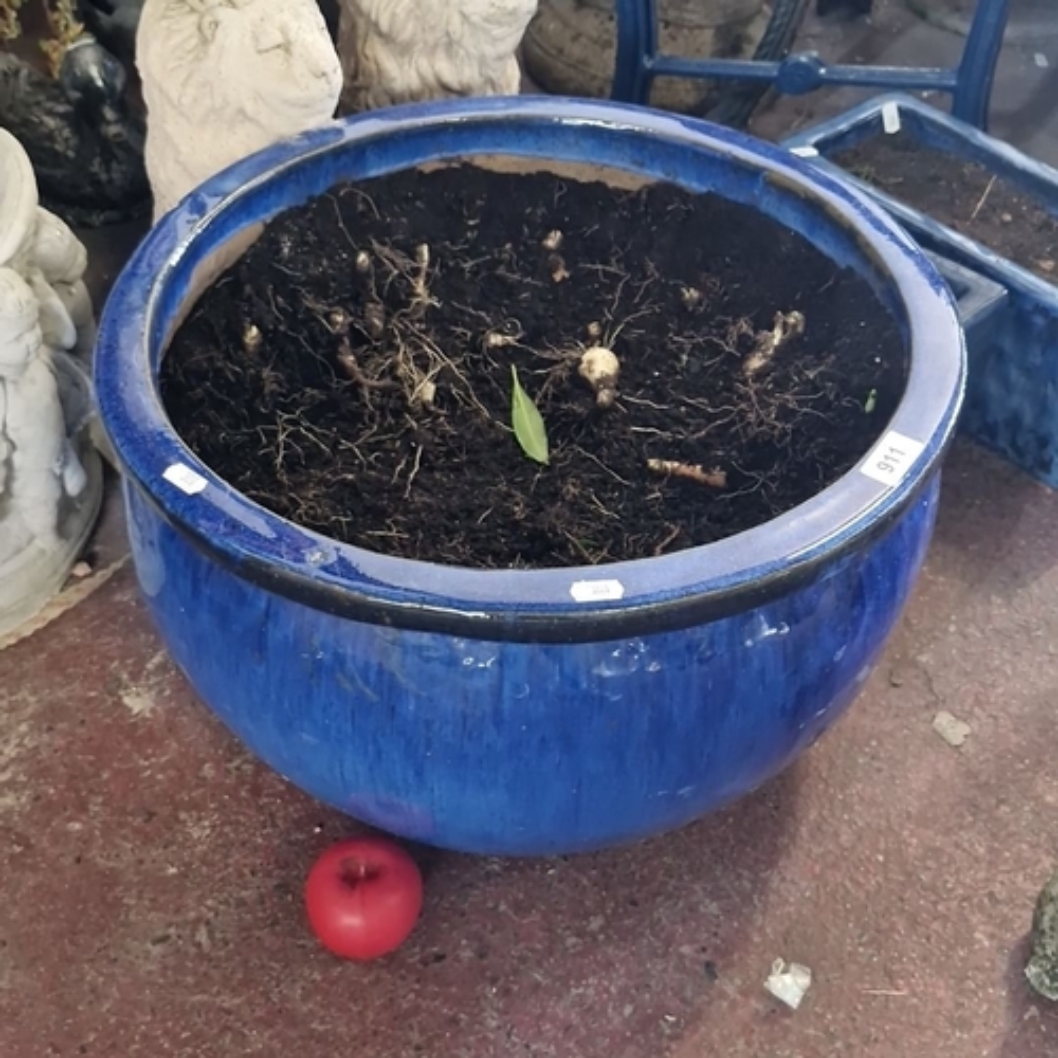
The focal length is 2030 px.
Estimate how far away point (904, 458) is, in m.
1.177
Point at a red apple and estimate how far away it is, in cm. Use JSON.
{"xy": [365, 898], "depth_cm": 127.9}
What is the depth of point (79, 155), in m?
1.807
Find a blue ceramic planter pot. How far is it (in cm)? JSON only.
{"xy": [523, 644], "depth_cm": 111.2}
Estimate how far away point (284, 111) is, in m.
1.421
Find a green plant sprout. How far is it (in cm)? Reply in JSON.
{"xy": [527, 422], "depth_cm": 131.0}
